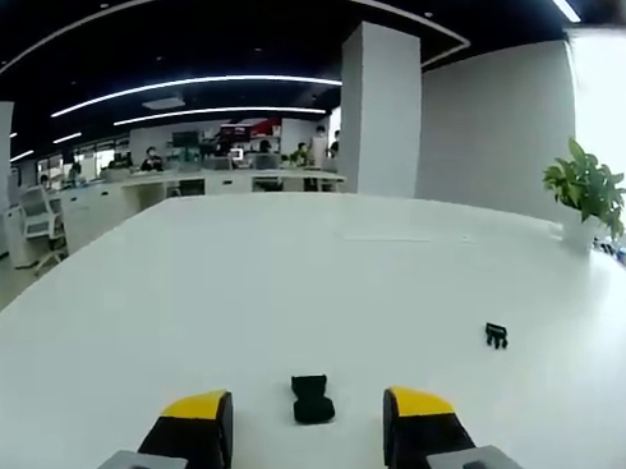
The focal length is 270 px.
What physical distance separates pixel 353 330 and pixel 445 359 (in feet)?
0.23

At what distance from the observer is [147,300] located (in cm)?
20.0

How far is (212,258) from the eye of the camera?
30.4cm

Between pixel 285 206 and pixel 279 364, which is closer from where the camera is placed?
pixel 279 364

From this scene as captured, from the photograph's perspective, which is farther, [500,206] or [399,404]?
[500,206]

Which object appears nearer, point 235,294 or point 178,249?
point 235,294

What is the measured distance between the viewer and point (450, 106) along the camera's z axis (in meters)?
2.87

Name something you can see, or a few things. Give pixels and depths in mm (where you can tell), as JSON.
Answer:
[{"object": "white table", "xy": [262, 279], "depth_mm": 256}, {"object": "potted plant", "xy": [585, 196]}]

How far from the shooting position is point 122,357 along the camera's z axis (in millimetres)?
129

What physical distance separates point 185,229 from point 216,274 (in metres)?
0.21

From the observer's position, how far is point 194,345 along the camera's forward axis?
0.504ft

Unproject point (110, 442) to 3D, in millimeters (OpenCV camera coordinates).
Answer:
(-95, 94, 70)

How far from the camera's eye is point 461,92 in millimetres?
2637

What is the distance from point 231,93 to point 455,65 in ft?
12.56

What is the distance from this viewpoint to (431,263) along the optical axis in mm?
323

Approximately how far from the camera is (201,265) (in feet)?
0.93

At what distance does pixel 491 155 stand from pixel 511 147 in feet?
0.96

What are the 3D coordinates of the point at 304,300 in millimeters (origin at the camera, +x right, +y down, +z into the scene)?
(-7, 56, 222)
